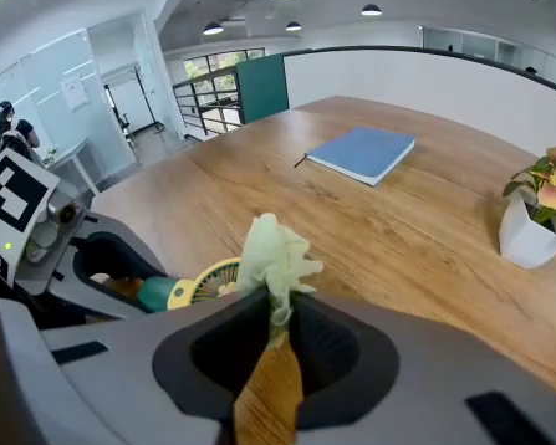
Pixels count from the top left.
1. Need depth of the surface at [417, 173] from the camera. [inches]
11.1 in
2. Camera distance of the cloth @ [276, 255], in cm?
11.4 cm
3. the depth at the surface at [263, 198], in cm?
28.1 cm
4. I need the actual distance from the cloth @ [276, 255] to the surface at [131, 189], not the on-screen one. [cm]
42.8 cm
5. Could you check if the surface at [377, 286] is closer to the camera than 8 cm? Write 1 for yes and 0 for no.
0
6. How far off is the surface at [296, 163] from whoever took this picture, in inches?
13.4 in
